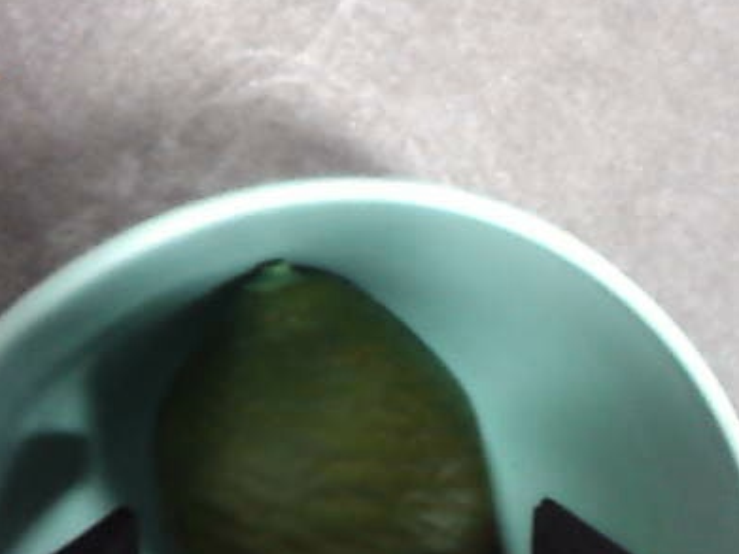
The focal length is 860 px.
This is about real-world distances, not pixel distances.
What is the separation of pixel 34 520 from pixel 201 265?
50 mm

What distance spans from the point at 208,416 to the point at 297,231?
2.9 cm

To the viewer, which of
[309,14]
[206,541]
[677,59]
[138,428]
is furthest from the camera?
[677,59]

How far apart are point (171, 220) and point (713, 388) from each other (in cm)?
8.0

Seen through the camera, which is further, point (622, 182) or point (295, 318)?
point (622, 182)

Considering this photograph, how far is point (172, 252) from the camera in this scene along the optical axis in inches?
4.24

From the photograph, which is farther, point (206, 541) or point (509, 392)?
point (509, 392)

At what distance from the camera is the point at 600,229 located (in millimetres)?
184

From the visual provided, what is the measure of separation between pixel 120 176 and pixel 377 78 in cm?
5.3

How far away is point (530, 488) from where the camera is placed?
0.153 meters

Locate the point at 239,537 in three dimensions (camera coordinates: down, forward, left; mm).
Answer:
(34, 111, 17)

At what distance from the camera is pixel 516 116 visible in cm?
18.0

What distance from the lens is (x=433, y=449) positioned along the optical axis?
116 millimetres

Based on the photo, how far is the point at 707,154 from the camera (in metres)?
0.193

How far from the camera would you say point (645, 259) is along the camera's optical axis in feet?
0.613

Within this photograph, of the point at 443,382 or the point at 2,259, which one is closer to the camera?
the point at 443,382

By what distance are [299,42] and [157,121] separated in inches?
1.24

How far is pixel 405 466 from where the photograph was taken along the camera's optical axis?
0.114 metres

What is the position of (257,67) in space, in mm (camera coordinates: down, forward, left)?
(-40, 164, 21)

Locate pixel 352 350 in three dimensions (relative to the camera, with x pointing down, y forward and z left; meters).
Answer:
(0.010, 0.121, 0.002)

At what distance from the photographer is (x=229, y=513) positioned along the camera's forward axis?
0.367 ft

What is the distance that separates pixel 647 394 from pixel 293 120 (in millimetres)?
82

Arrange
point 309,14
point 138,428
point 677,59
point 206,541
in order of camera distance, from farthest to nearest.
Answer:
point 677,59 > point 309,14 > point 138,428 > point 206,541
